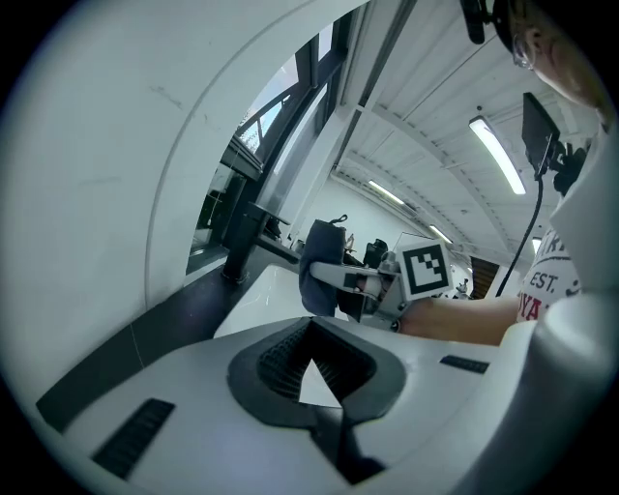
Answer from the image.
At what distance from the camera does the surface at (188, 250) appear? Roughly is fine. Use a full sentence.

The distance between the camera and the surface at (188, 250) comes out to 23cm.

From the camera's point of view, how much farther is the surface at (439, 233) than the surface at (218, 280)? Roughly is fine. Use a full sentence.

The offset in depth of the surface at (439, 233) relative to the surface at (218, 280) is 366cm.

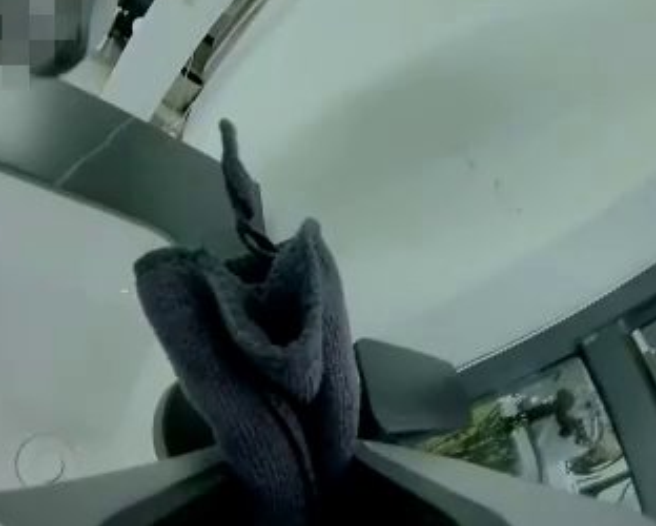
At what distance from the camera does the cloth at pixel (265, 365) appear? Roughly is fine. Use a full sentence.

The distance between the camera and the cloth at pixel (265, 365) comes out to 8cm.

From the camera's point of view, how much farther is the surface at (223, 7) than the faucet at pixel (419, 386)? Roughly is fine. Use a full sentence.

The offset in depth of the surface at (223, 7) relative to the faucet at pixel (419, 386) is 99cm.

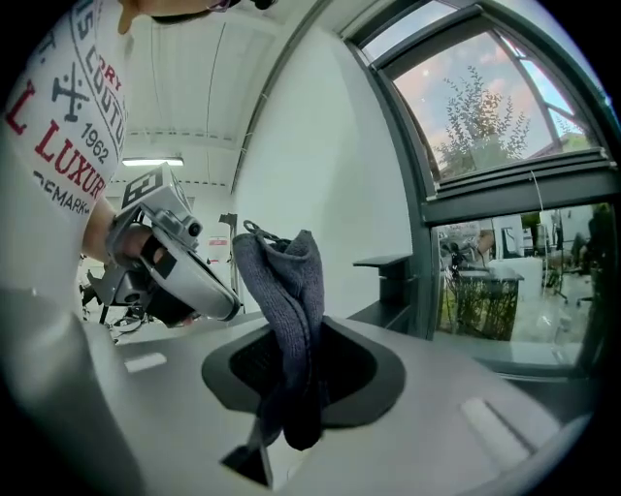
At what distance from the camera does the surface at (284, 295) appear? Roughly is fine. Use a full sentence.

The distance between the camera and the surface at (284, 295) comes out to 8cm.

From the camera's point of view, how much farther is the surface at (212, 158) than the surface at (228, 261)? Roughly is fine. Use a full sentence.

The offset in depth of the surface at (212, 158) relative to the surface at (228, 261) is 88cm.

